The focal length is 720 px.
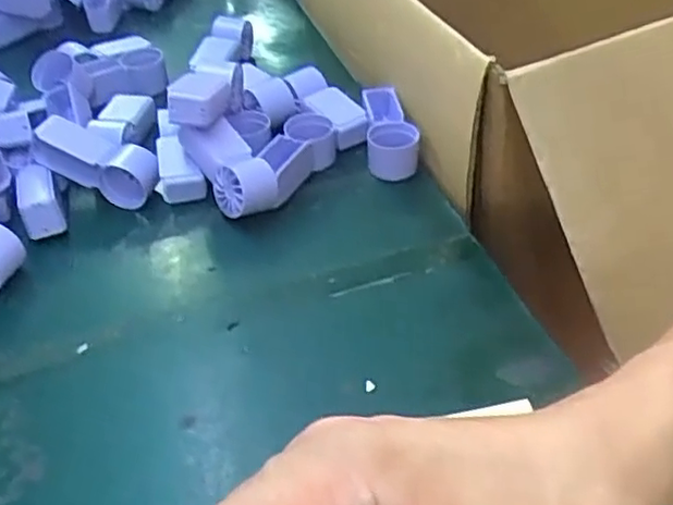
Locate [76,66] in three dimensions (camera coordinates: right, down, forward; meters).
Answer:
(-0.237, -0.169, 0.656)

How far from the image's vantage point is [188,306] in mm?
478

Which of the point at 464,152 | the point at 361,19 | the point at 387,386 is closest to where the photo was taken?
the point at 387,386

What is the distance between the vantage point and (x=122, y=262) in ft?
1.716

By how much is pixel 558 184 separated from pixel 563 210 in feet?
0.056

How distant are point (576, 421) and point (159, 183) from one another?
433 mm

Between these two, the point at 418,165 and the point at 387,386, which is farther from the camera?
the point at 418,165

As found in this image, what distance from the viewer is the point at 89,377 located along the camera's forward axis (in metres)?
0.435

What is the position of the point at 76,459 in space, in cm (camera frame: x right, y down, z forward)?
(-14.3, 11.4, 39.5)

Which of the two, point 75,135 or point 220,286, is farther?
point 75,135

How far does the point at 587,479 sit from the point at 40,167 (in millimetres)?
483

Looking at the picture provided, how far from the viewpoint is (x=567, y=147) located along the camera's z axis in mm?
465

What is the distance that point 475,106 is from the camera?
49.7 cm

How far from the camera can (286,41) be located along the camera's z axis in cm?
85.6

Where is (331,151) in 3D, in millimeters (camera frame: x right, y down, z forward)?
(-4, -82, 587)

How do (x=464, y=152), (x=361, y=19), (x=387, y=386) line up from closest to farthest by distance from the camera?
(x=387, y=386) → (x=464, y=152) → (x=361, y=19)

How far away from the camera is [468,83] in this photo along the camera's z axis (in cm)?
49.5

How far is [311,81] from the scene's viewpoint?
0.632 metres

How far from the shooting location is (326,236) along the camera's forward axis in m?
0.528

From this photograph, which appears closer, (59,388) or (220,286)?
(59,388)

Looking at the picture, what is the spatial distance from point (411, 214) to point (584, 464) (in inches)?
14.45

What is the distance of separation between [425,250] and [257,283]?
120mm

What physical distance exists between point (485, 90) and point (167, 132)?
0.257 m
